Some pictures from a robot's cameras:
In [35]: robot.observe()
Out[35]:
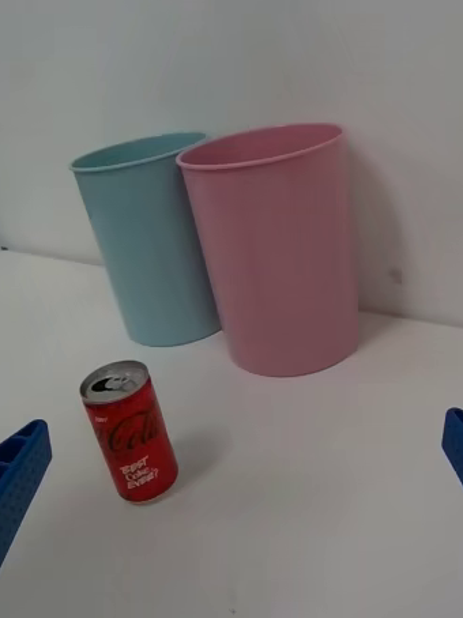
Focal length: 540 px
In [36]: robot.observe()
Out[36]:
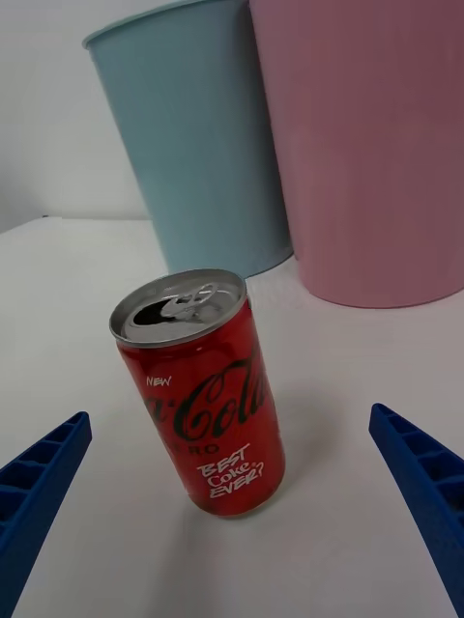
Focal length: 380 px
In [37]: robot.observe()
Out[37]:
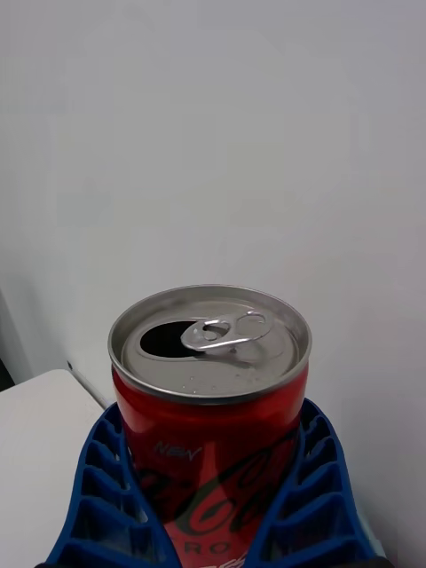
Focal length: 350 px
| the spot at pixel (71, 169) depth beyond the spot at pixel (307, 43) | 27.0 cm |
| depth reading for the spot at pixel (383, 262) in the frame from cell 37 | 17.8 cm |
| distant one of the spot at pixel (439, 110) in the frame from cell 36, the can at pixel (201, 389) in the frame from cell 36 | The spot at pixel (439, 110) in the frame from cell 36 |
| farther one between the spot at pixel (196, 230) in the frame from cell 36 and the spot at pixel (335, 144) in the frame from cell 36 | The spot at pixel (196, 230) in the frame from cell 36 |
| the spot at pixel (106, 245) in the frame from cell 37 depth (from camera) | 43.3 cm |
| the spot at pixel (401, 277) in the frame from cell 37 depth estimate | 17.3 cm |
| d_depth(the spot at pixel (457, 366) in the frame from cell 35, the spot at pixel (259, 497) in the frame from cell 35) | 9.1 cm |
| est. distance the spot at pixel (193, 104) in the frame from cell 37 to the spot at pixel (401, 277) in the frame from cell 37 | 18.0 cm |
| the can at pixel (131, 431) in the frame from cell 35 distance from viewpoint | 39.9 cm |
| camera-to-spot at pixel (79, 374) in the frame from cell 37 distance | 73.6 cm |
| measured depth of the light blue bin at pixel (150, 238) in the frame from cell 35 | 58.3 cm |
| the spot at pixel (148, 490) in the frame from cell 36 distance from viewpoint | 19.7 cm |
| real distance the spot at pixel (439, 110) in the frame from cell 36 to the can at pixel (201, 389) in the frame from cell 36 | 20.8 cm |
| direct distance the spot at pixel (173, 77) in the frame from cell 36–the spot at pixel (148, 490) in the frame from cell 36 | 28.5 cm |
